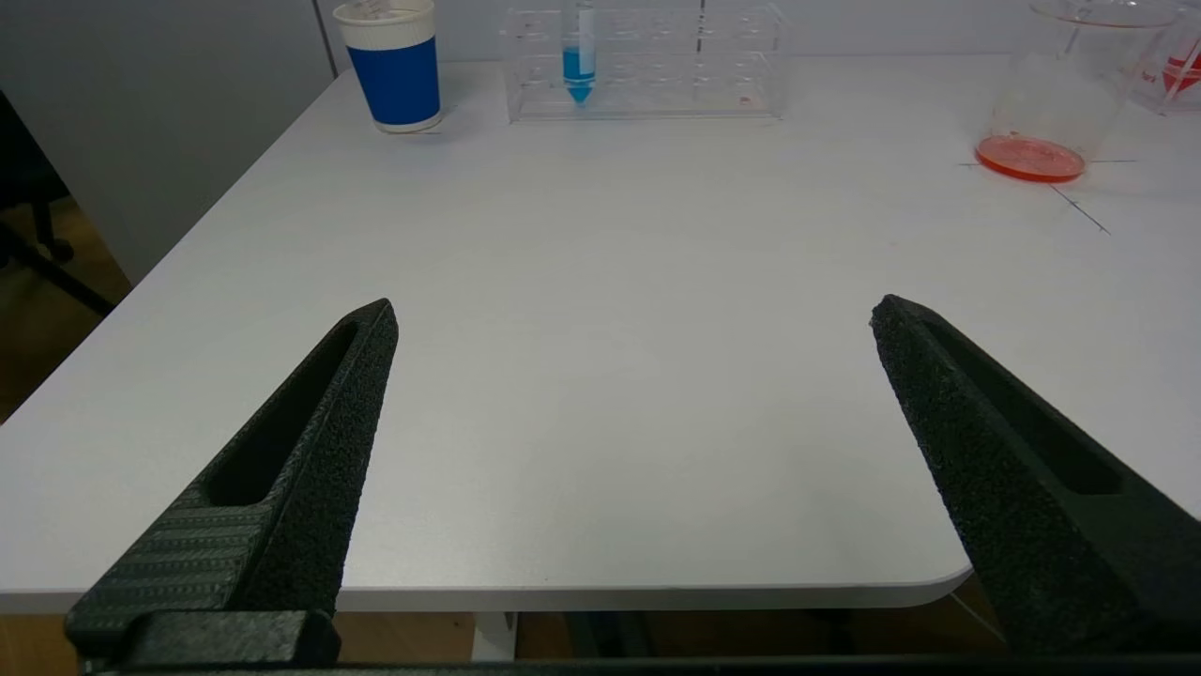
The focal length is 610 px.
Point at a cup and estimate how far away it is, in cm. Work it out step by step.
Position in the image: (396, 61)
Edges: (353, 68), (436, 62)
Span in pixels = √((436 − 353)² + (68 − 62)²) = 83 px
Real span ≈ 6.7 cm
Depth = focal length × real span ÷ span in pixels = 610 × 6.7 ÷ 83 = 49.2 cm
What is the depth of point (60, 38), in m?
0.693
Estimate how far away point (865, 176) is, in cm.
44.4
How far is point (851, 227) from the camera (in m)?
0.391
